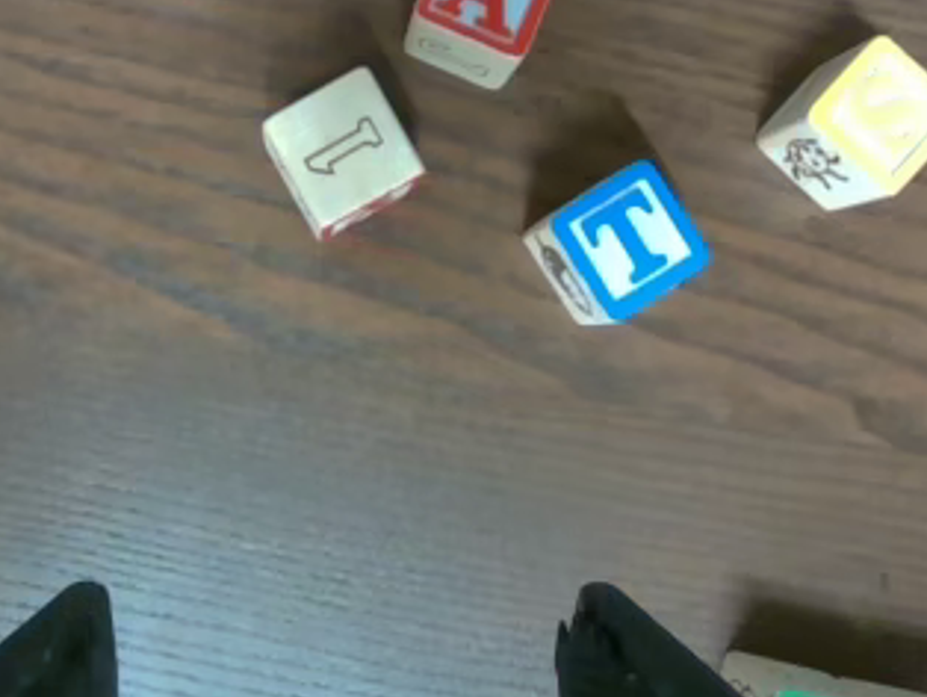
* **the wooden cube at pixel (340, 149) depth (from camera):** 23 cm
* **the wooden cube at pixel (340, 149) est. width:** 3 cm
